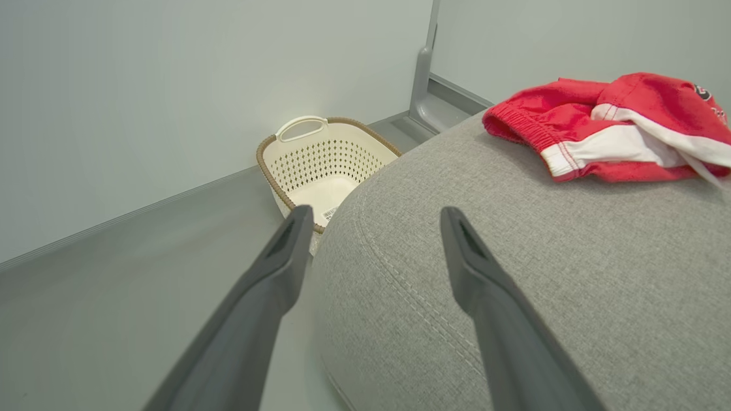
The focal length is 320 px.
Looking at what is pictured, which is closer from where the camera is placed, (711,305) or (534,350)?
(534,350)

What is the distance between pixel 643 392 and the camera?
15.0 centimetres

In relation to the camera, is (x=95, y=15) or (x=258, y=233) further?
(x=258, y=233)

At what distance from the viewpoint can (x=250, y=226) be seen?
0.576 m

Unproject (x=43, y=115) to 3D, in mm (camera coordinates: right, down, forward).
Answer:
(-413, -116, 390)

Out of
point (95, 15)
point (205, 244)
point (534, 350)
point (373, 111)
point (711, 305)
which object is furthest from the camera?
point (373, 111)

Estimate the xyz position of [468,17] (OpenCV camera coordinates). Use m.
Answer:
(0.292, -0.533, 0.875)

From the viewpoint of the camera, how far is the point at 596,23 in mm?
659

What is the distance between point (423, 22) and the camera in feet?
2.337

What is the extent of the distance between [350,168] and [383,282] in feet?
1.687

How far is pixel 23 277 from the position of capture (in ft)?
1.541

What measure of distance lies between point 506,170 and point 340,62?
488mm

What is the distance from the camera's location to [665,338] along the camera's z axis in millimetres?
162

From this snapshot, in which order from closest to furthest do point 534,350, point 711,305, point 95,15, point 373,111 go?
point 534,350
point 711,305
point 95,15
point 373,111

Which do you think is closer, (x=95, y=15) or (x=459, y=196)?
(x=459, y=196)

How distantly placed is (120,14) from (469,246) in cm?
51.0

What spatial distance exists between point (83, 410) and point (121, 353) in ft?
0.232

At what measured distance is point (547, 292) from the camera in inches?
7.15

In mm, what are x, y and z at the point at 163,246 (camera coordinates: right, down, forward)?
(-340, 70, 536)

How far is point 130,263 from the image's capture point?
50.8 cm

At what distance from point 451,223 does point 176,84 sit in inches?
20.56

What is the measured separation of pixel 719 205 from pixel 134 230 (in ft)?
2.425

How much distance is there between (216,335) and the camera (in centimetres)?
6.4
